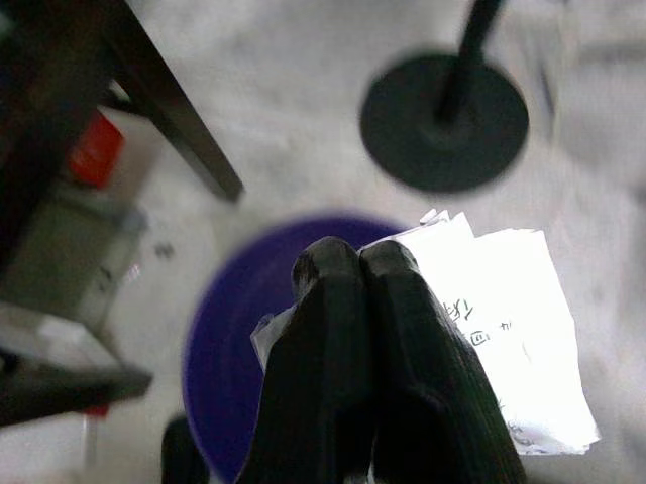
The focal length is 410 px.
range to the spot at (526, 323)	4.3 in
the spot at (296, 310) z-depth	2.8 in
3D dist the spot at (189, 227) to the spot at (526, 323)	26.0 in
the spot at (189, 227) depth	27.8 in
